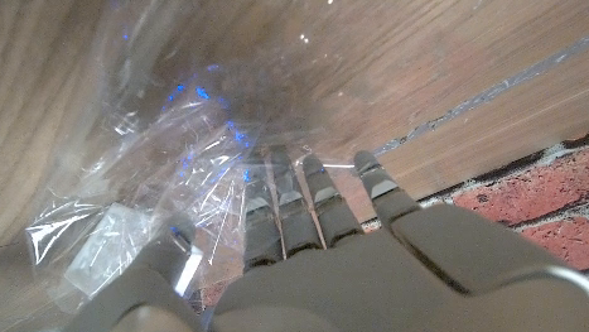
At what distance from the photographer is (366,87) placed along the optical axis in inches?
5.02

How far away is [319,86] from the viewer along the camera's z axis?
0.383 ft

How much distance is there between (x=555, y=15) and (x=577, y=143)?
0.222 metres

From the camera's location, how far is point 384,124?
15.7cm

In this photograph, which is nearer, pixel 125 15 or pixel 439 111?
pixel 125 15

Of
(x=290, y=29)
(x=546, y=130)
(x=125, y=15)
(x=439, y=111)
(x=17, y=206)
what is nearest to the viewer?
(x=125, y=15)

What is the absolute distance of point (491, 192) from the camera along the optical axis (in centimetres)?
36.0

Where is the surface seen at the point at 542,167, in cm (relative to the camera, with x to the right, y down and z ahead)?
(26.2, 0.2, 33.0)

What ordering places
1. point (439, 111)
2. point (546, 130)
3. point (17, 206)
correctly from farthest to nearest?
point (546, 130) → point (439, 111) → point (17, 206)

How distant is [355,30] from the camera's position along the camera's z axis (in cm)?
10.1

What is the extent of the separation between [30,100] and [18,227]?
9.3 centimetres

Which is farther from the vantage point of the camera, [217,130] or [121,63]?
[217,130]

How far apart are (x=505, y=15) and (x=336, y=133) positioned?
7.5 centimetres

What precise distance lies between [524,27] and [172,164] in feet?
0.517

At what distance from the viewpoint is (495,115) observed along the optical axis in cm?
18.8

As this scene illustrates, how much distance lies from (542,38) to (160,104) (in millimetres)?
164

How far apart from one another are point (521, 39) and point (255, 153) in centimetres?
12.4

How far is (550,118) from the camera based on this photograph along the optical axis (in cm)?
21.7

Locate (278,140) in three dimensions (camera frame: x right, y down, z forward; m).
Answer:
(-0.009, -0.011, 0.135)

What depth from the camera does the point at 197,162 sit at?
12.8cm

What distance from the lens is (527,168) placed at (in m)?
0.319

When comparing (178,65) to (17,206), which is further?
(17,206)

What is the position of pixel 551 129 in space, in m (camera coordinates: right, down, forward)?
(0.194, -0.025, 0.238)
